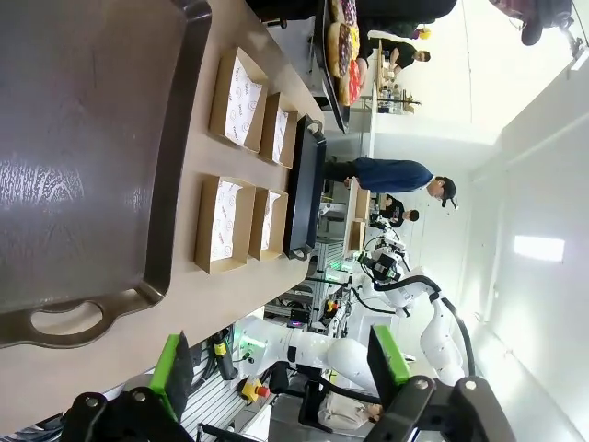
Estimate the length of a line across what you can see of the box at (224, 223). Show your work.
Actual span ≈ 15.5 cm
Edges: (220, 272), (229, 177)
Span in pixels = √((229 − 220)² + (272 − 177)²) = 95 px
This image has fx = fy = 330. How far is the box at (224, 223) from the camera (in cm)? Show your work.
Depth = focal length × actual span ÷ span in pixels = 330 × 15.5 ÷ 95 = 53.8 cm
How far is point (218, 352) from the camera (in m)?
0.856
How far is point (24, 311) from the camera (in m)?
0.214
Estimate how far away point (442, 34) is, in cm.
362.7
